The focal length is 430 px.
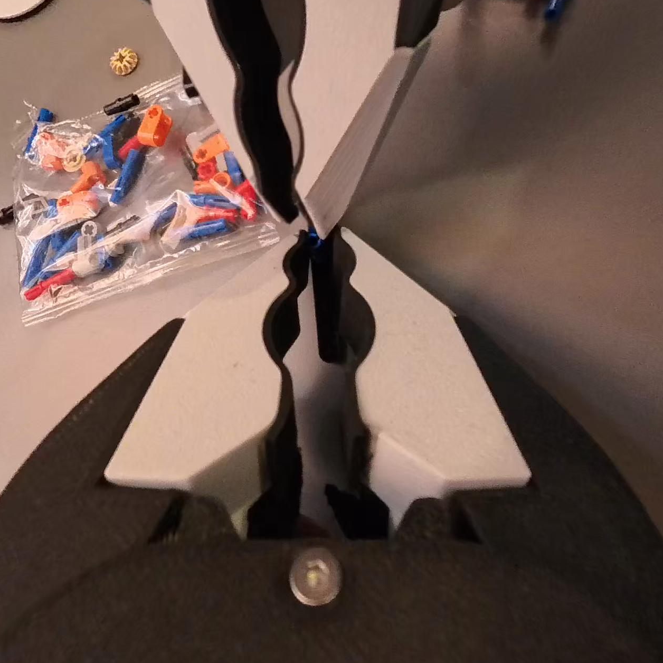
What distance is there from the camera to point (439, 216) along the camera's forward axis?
0.14 metres

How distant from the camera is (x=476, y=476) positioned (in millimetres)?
67

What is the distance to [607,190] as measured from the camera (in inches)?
5.28

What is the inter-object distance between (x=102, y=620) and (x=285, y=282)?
0.234 feet

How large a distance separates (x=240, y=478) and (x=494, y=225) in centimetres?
11.4

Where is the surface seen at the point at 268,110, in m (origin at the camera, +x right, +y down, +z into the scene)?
(-0.016, -0.057, 0.102)

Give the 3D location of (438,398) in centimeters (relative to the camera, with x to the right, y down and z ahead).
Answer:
(1.9, 1.1, 7.8)

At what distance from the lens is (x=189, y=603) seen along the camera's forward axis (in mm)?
51

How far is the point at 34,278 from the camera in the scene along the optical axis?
0.17m

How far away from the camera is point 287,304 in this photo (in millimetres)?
102

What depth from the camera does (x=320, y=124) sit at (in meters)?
0.09

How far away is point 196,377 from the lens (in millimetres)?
81

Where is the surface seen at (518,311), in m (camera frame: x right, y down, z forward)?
(0.059, -0.008, 0.136)

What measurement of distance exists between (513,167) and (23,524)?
0.15 metres

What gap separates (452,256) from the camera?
0.465 ft
